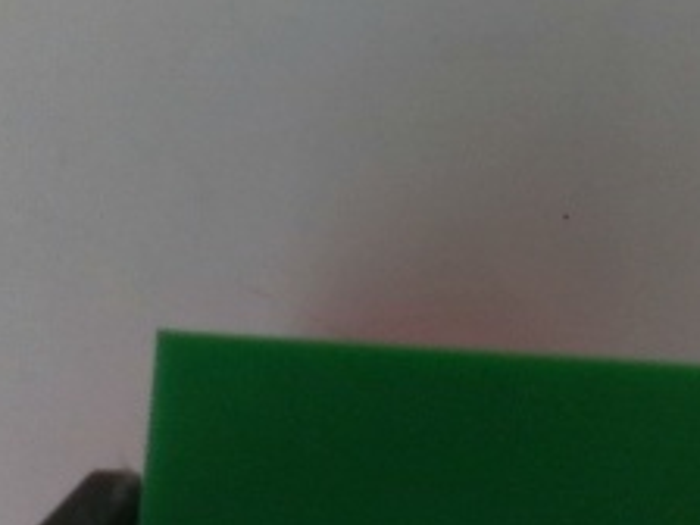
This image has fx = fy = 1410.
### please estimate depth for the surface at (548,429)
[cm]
about 10.7 centimeters

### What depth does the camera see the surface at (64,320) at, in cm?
about 20.9 centimeters

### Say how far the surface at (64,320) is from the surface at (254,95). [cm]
about 4.3 centimeters

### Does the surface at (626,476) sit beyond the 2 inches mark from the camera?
yep

